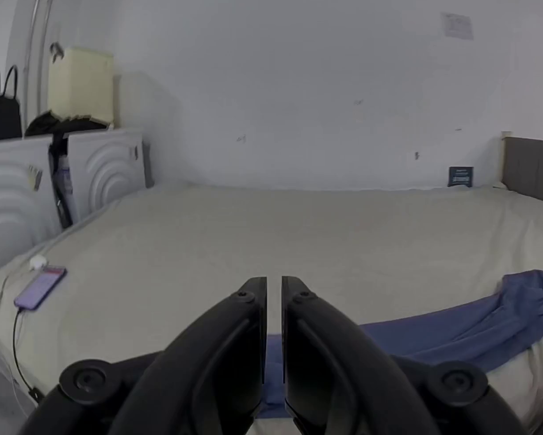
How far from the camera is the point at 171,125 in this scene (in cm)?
137.9

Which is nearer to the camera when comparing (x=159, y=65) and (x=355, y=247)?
(x=355, y=247)

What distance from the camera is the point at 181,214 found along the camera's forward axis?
75.3 cm

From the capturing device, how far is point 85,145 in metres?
0.85

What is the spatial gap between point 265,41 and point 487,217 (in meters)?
1.30

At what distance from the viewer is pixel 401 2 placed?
872mm

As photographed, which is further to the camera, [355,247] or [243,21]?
[243,21]

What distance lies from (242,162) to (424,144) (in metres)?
1.02

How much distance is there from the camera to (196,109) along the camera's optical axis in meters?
1.31

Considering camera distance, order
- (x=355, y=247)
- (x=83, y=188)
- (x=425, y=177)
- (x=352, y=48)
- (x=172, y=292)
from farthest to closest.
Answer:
(x=425, y=177) → (x=352, y=48) → (x=83, y=188) → (x=355, y=247) → (x=172, y=292)

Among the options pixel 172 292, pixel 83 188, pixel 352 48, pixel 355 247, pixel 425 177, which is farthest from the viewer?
pixel 425 177

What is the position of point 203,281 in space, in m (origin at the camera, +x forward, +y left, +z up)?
(0.433, 0.120, -0.117)

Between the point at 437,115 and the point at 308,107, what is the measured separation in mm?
712

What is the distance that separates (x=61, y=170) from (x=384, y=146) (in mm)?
1530

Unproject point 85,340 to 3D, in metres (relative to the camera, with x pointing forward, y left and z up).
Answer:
(0.264, 0.253, -0.184)

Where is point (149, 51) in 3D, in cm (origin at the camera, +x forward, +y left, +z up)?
(123.0, 79.9, 102.1)

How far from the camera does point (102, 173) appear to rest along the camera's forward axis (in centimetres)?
99.1

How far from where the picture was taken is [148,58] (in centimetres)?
124.7

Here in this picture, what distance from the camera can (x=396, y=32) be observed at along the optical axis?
948 millimetres

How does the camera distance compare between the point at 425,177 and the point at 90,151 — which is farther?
the point at 425,177

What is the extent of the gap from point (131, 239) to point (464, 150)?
158.0 centimetres

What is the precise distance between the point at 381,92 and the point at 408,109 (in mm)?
176

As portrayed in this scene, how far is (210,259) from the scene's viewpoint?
1.672ft
